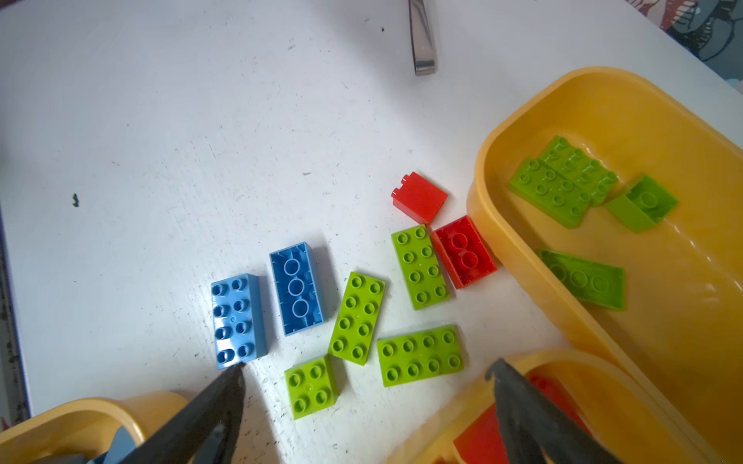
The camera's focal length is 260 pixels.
is the small red studded plastic brick @ column 457, row 242 left or right of the light blue lego @ column 292, row 261 in this picture?
1. left 2. right

2.

Compared to the red lego @ column 419, row 198, is the light blue lego @ column 292, row 261 more to the left or to the right in this photo?
1. left 2. right

1.

Will moving the gripper forward by 100mm overshoot the small red studded plastic brick @ column 457, row 242 at the fingertips?
1. No 2. Yes

1.

